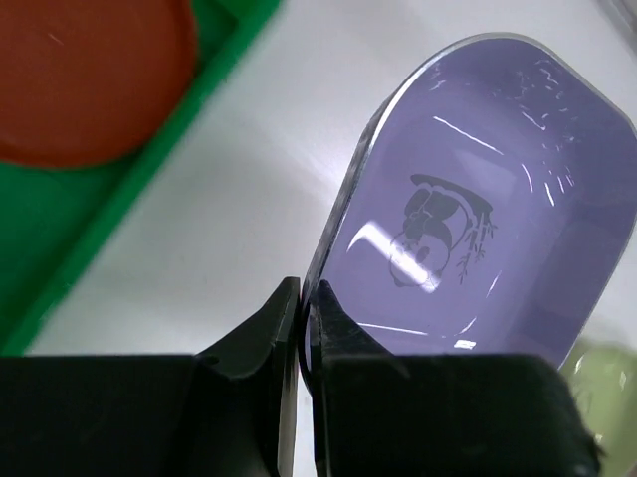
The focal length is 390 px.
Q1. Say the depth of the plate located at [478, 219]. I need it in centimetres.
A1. 16.8 centimetres

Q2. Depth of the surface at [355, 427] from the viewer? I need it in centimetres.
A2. 3.0 centimetres

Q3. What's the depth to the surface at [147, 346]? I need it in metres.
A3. 0.290 metres

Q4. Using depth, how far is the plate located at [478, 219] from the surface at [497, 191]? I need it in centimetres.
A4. 1.4 centimetres

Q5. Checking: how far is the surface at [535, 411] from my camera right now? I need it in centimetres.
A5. 3.1 centimetres

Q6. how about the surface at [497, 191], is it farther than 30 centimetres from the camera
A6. no

